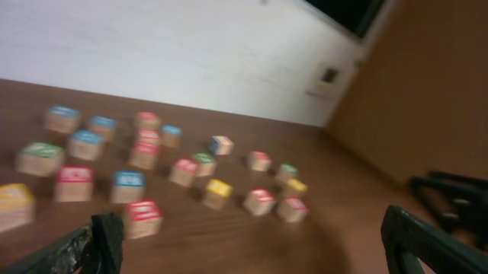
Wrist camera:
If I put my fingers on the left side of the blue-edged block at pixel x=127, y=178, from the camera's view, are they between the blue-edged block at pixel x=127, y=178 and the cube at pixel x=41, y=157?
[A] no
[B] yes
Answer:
[B]
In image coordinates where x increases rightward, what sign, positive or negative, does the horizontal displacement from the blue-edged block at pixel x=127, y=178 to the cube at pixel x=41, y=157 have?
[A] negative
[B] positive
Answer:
[A]
